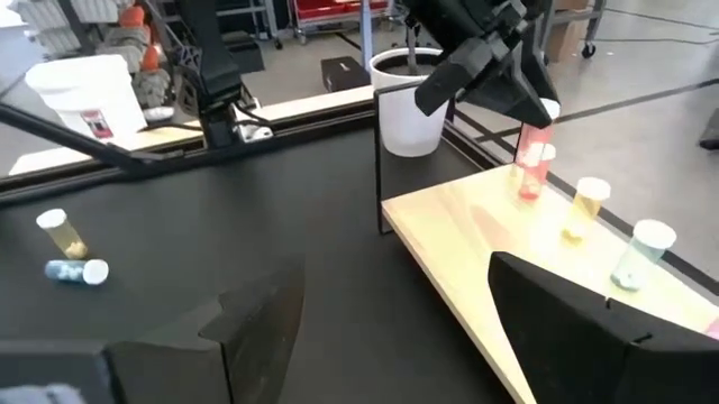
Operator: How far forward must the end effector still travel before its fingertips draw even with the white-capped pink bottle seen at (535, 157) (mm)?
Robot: 292
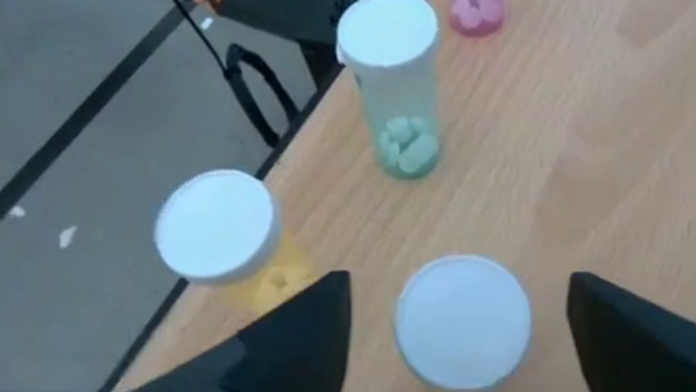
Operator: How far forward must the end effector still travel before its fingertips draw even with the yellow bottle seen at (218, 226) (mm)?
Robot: 5
